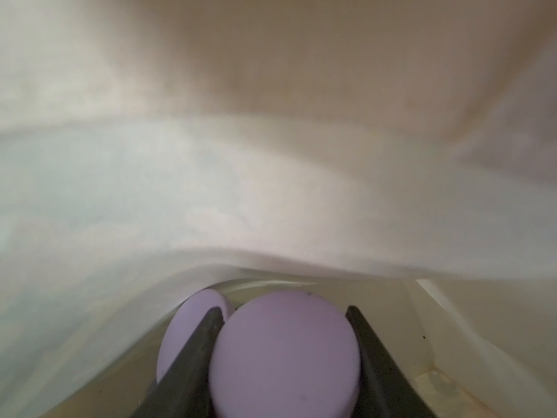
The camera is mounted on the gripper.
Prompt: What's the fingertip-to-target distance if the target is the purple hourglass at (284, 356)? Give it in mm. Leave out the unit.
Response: 27

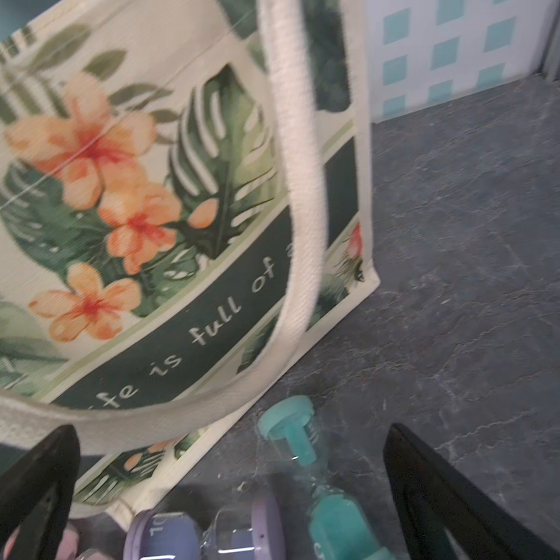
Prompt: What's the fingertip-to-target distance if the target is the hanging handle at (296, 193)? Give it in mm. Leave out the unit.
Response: 100

